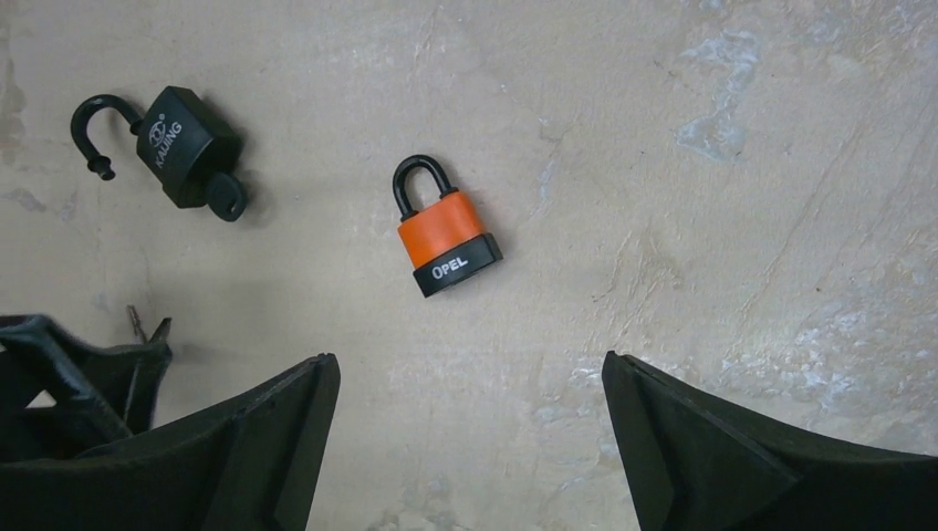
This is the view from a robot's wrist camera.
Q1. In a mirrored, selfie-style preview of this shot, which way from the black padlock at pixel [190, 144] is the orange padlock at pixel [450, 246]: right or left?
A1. Left

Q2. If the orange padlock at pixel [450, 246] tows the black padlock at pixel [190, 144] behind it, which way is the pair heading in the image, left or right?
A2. Right

